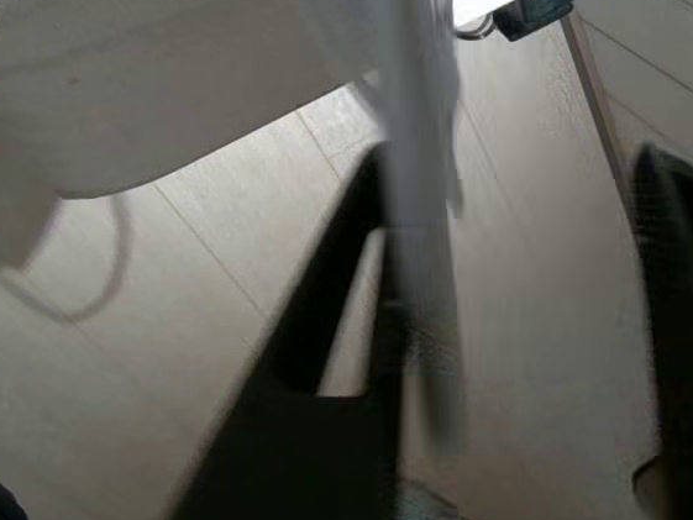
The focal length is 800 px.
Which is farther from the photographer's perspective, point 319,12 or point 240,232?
point 240,232

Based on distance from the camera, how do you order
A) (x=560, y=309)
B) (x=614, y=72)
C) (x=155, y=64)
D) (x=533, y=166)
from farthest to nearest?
1. (x=560, y=309)
2. (x=533, y=166)
3. (x=614, y=72)
4. (x=155, y=64)

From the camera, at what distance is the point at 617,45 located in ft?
3.137

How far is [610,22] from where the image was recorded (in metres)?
0.931

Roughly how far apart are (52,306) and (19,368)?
10.9 centimetres

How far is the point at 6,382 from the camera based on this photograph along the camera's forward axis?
1.184 m

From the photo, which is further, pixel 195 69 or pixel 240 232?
pixel 240 232

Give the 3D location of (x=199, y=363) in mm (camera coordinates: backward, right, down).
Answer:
(-1266, -216, 152)

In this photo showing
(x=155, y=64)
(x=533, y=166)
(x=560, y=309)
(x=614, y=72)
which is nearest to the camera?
(x=155, y=64)

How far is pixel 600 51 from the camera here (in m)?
1.016

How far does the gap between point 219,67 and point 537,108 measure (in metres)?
1.049

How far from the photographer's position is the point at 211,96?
0.198 m

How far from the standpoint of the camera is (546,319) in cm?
145.0

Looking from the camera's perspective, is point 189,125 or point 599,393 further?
point 599,393

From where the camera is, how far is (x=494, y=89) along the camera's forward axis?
3.727 ft

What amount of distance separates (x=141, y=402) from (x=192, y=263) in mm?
253

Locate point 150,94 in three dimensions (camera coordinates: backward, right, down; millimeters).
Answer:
(-194, -46, -40)

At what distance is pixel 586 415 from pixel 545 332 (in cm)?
29.3

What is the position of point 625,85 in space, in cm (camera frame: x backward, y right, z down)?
(-100.9, 37.0, -23.1)

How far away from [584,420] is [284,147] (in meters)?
0.947

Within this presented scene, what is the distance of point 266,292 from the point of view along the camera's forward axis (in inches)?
48.13

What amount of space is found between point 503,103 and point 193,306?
1.771 feet

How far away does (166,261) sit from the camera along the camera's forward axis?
3.758ft
